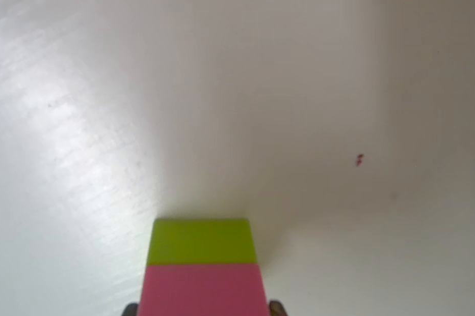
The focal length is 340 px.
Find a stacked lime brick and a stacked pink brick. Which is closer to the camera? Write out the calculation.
Stacked lime brick: pixel (201, 241), depth ≈ 10.3 cm
Stacked pink brick: pixel (201, 295), depth ≈ 8.3 cm
Comparison: 8.3 < 10.3
Closer: stacked pink brick
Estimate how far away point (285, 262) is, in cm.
12.6
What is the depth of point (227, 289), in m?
0.085
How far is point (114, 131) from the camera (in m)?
0.102
